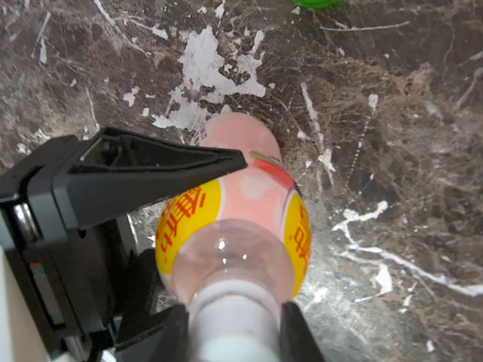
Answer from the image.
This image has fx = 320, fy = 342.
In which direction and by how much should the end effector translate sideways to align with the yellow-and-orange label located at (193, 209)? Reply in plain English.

The arm's lateral step to align the jaws with the yellow-and-orange label located at (193, 209) is 18 millimeters left.

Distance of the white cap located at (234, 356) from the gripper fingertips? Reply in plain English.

Distance from the claw tips to the white cap located at (234, 356) is estimated at 12 millimeters.

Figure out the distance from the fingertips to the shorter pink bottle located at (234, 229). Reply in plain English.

The shorter pink bottle located at (234, 229) sits 34 millimeters from the gripper's fingertips.

